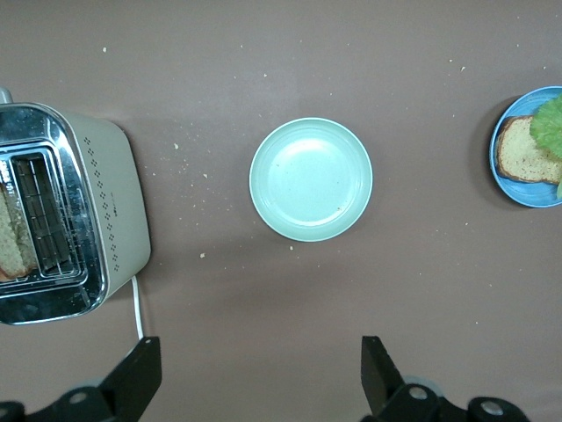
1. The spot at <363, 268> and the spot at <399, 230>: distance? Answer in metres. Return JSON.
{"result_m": 0.090}
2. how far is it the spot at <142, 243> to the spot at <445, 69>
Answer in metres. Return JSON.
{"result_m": 0.561}
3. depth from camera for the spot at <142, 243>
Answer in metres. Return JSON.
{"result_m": 0.525}
